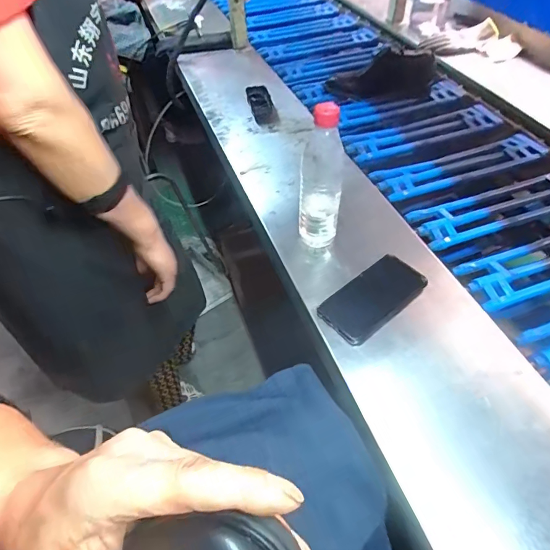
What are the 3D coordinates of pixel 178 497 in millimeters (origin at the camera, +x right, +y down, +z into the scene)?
(-38, 88, 161)

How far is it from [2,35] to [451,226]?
717mm

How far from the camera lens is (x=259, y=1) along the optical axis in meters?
1.69

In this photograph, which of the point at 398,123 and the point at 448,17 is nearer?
the point at 398,123

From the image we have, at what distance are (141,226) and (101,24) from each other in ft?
0.86

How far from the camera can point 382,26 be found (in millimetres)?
1462

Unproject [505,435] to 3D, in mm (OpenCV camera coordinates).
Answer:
(266, 186, 473)

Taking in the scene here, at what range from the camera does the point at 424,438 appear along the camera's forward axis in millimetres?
474

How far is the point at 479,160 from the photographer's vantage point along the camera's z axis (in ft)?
3.00

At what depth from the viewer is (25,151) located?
17.88 inches

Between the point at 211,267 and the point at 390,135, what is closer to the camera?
the point at 390,135

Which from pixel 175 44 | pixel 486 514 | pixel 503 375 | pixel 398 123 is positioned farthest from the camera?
pixel 175 44

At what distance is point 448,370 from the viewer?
0.53 metres

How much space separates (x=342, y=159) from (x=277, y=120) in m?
0.46

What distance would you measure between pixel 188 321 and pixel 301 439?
2.385ft

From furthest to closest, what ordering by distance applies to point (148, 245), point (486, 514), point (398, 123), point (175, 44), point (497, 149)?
point (175, 44) > point (398, 123) > point (497, 149) > point (148, 245) > point (486, 514)

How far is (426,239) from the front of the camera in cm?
75.6

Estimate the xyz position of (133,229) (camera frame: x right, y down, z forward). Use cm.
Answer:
(-20.6, -6.6, 59.4)

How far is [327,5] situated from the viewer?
64.98 inches

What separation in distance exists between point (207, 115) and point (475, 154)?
648mm

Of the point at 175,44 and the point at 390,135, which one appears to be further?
the point at 175,44

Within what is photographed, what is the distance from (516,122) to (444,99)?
7.52 inches

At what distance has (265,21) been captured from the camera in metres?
1.57
